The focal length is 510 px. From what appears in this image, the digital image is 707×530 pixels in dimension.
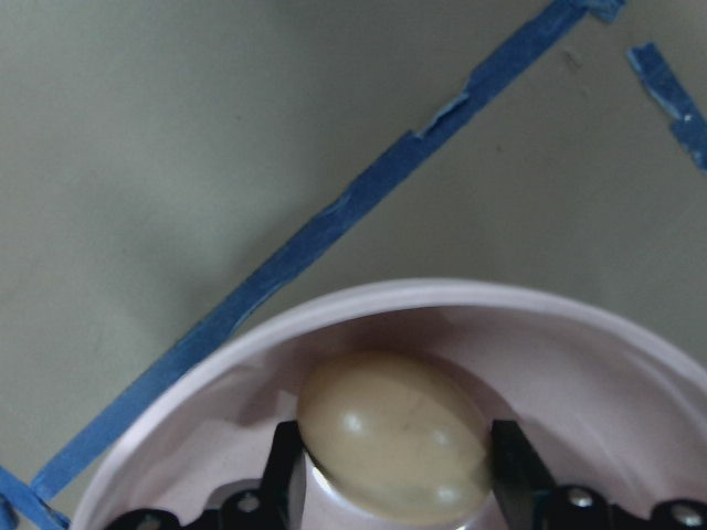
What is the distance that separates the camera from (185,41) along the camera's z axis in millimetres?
141

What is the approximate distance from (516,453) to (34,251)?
14.8 centimetres

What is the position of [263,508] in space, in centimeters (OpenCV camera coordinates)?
(-2.0, 5.2, 10.8)

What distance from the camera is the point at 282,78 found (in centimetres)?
14.4

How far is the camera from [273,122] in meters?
0.147

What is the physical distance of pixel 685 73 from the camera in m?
0.150

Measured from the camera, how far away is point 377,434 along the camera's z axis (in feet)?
0.426

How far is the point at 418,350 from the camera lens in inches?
6.14

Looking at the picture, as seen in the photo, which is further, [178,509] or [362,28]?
[178,509]

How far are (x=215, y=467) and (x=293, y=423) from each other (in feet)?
0.116

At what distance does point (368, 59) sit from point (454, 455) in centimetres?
11.0

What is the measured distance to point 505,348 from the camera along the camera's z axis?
0.153 meters

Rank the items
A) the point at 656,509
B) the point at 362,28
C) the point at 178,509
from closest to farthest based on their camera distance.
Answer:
the point at 656,509, the point at 362,28, the point at 178,509

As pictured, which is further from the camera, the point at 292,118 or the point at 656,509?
the point at 292,118

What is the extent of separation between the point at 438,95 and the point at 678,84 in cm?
7.2

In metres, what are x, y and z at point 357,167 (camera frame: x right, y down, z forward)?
(0.000, -0.029, 0.151)

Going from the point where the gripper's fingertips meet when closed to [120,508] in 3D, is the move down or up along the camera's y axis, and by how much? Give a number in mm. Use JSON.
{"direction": "down", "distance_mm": 22}

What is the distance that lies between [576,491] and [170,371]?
0.390 feet

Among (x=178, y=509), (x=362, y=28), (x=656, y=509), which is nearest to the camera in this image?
(x=656, y=509)

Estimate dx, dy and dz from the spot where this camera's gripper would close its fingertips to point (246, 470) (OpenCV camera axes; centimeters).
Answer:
(-4.8, 0.8, 0.4)

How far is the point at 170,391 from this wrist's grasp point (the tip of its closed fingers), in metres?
0.073

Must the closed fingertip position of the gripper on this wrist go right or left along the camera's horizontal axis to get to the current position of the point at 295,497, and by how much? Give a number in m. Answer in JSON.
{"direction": "left", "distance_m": 0.028}

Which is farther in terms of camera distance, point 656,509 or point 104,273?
point 104,273

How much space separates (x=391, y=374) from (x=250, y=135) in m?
0.079

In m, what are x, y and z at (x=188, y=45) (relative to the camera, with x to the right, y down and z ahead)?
(-0.047, -0.060, 0.141)

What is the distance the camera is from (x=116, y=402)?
0.534 feet

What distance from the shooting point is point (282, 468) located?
127mm
